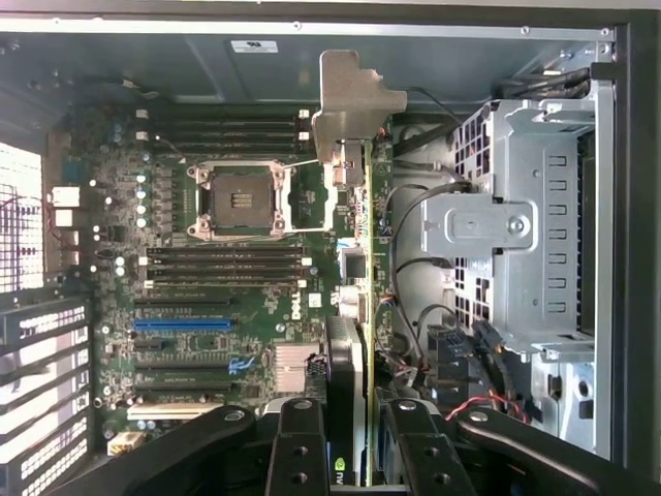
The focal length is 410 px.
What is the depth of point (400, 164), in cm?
40.2
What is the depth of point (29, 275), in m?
0.326
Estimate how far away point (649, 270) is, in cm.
24.5
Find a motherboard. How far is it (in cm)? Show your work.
Position in the image: (230, 240)
Edges: (225, 105), (255, 409)
Apparent size = √((255 - 225)² + (409 - 105)²) = 305 px
Real size ≈ 28.9 cm
Distance from the camera = focal length · real size / apparent size = 410 · 28.9 / 305 = 38.8 cm
